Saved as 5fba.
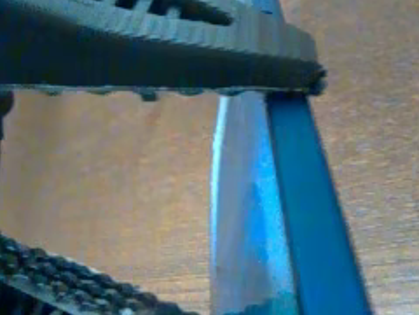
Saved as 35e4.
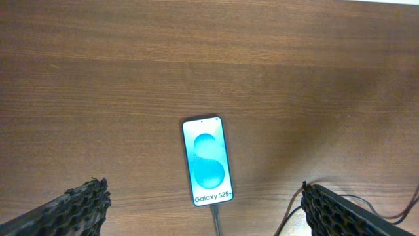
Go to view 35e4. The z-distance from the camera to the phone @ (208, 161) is 39.3cm.
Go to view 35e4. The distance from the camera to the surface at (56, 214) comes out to 7.0cm.
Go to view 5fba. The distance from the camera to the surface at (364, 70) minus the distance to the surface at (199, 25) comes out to 17.5cm.
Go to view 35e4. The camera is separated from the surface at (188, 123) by 39.1cm.
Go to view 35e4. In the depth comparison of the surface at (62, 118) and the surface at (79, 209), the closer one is the surface at (79, 209).
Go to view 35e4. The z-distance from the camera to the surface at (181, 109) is 40.0cm.
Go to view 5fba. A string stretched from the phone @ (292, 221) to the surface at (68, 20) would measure 3.8cm.
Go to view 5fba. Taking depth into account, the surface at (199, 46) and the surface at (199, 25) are 0.5cm apart.
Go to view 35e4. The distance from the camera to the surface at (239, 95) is 41.4cm.
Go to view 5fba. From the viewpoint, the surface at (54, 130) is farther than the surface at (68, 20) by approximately 52.7cm.
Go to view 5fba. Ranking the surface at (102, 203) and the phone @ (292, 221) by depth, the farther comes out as the surface at (102, 203).
